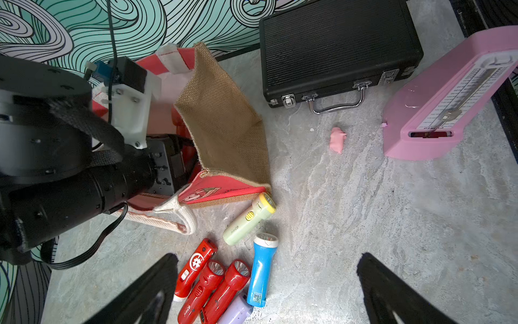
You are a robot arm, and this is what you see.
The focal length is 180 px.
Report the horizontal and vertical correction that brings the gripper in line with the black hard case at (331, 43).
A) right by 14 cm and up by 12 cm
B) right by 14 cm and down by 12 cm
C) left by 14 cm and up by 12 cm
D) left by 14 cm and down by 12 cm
A
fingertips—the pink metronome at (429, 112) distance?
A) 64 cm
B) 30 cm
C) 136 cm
B
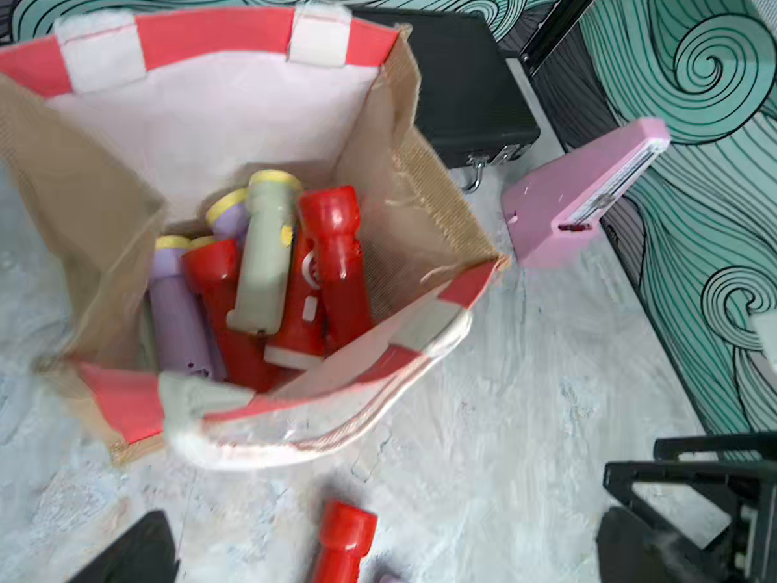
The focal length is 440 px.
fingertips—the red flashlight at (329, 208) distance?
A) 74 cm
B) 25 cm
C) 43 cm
B
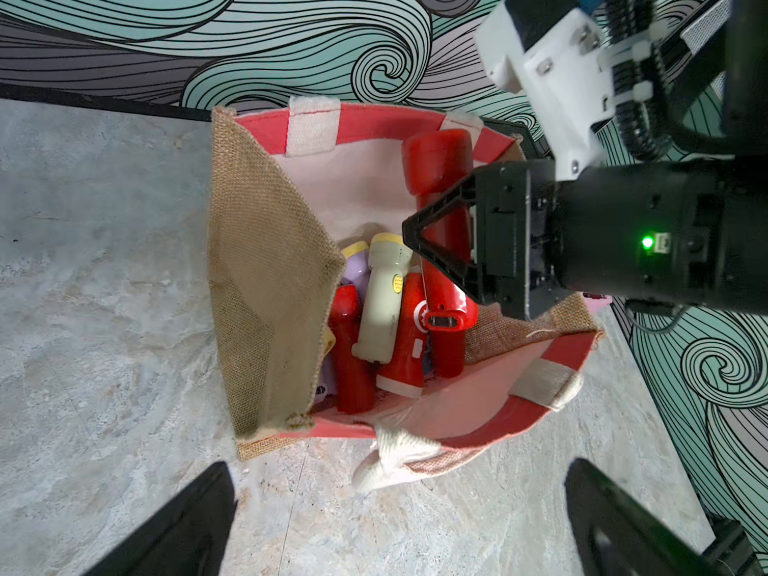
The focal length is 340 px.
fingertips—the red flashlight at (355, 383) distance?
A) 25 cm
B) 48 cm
A
